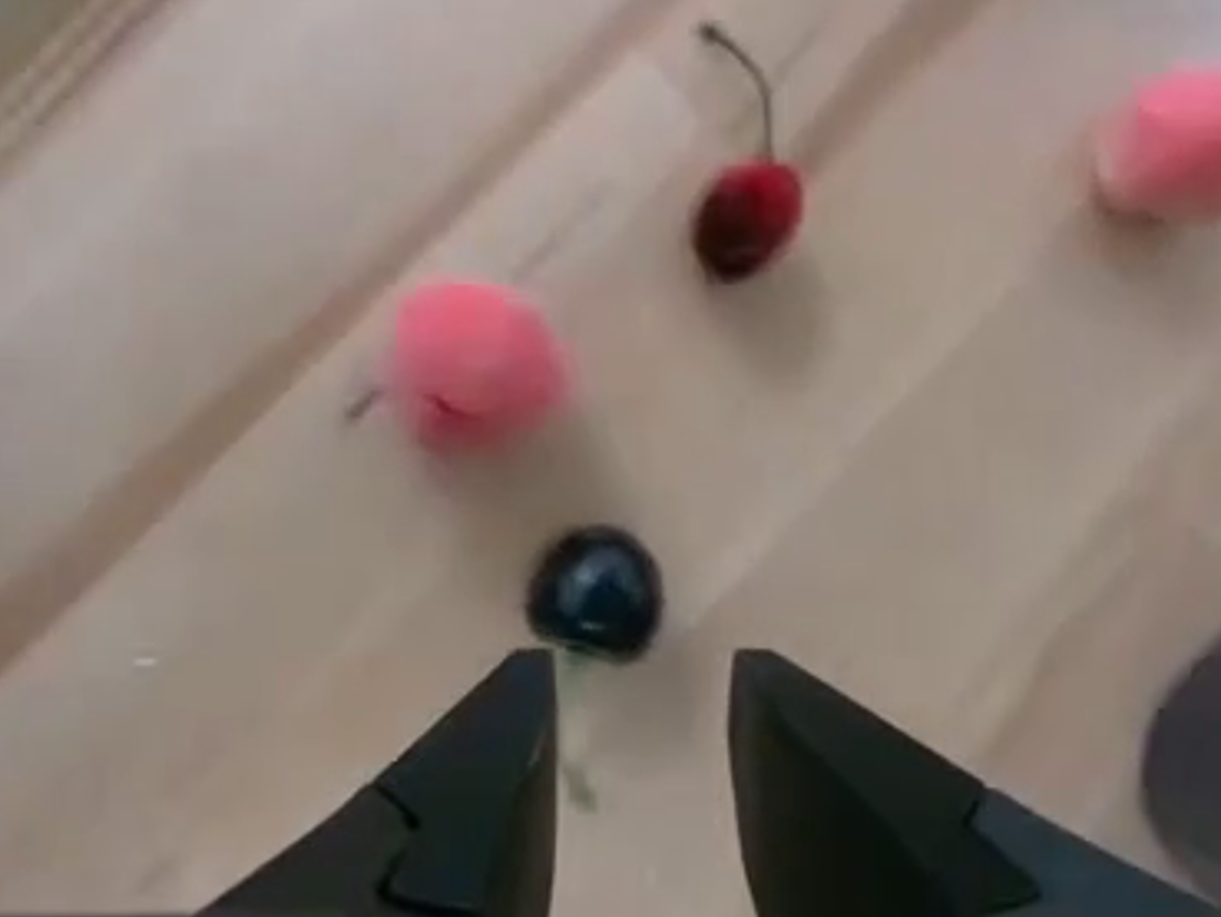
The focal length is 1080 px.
Q1. The dark berry at (597, 590) less wide than 4 cm? Yes or no?
A1. yes

